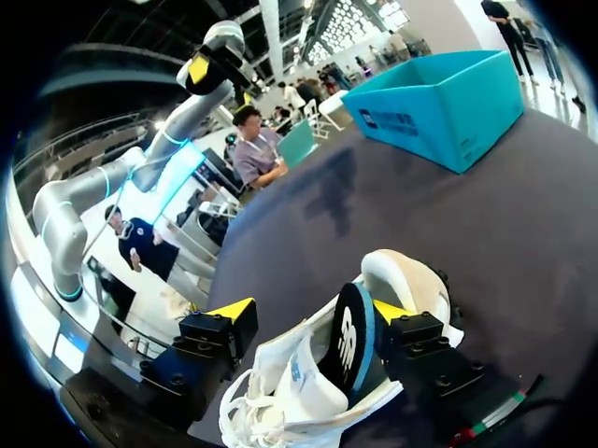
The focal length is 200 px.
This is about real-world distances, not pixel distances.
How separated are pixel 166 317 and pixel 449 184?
3.111 meters

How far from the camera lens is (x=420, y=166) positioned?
0.967 feet

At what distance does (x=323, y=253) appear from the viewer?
31.7 cm

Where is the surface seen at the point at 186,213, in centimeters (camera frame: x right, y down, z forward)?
(-221.3, -28.6, 295.9)

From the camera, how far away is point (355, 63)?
185.66 inches

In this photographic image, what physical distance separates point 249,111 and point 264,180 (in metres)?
0.579

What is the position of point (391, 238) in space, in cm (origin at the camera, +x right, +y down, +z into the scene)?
(10.6, 1.2, 25.0)

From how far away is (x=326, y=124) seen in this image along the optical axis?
4.009 meters

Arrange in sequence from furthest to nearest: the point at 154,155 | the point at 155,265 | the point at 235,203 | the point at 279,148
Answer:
the point at 235,203, the point at 155,265, the point at 279,148, the point at 154,155

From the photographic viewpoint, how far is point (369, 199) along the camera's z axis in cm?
33.1

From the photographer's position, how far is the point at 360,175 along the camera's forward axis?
402mm

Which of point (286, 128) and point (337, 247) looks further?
point (286, 128)

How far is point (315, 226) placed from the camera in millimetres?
385

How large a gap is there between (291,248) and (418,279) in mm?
310

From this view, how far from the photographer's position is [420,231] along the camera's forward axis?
8.82 inches

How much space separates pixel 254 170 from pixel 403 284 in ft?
5.121

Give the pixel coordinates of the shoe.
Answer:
(308,391)

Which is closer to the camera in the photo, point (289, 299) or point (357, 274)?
point (357, 274)
